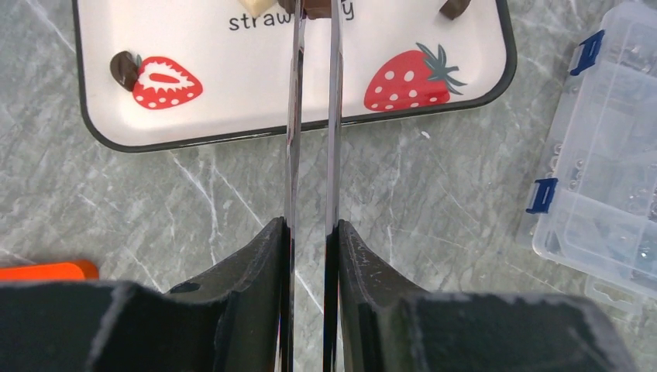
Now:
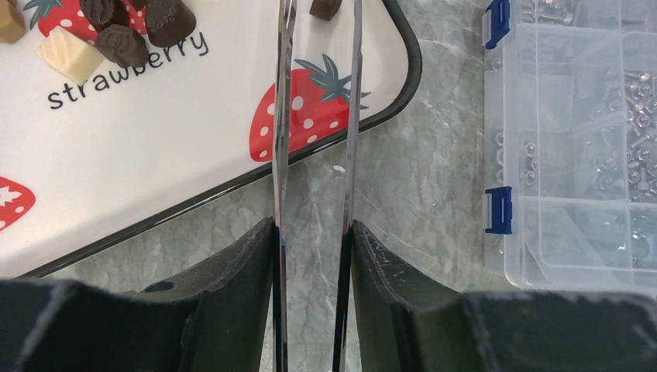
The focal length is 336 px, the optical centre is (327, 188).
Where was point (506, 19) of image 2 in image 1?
[594, 55]
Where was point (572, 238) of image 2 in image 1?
[592, 231]
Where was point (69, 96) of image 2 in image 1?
[244, 23]
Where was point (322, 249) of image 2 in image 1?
[395, 190]
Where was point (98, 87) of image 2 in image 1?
[266, 23]
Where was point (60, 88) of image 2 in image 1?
[240, 16]
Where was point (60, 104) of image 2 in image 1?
[236, 27]
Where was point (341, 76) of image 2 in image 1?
[448, 65]
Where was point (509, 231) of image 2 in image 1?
[546, 211]
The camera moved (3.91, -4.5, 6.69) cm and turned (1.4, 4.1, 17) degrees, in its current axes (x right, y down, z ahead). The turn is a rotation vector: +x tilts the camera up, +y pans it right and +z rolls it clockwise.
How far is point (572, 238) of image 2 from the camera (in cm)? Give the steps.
Match in image 1: (592, 231)
Lens distortion: small
Without the rotation = (592, 231) rotated by (-1.4, -4.1, -17) degrees = (557, 165)
Shift in y = 165 - 238 = -73 px
Pixels from centre = 165 - 188 = -23 px
Depth = (focal length × move down - pixels from centre × move ahead) / shift = (336 × (-4.5) - (-23) × 6.69) / (-73) = (-1512 - (-153.87)) / (-73) = -1358.13 / (-73) = 18.6 cm
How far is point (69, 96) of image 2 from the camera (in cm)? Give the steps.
Match in image 1: (244, 23)
Lens distortion: small
Without the rotation = (244, 23) rotated by (-1.4, -4.1, -17) degrees = (175, 64)
Shift in x = 175 - 69 = 106 px
Pixels from centre = 175 - 327 = -152 px
Depth = (focal length × move right - pixels from centre × move ahead) / shift = (336 × 3.91 - (-152) × 6.69) / 106 = (1313.76 - (-1016.88)) / 106 = 2330.64 / 106 = 22.0 cm
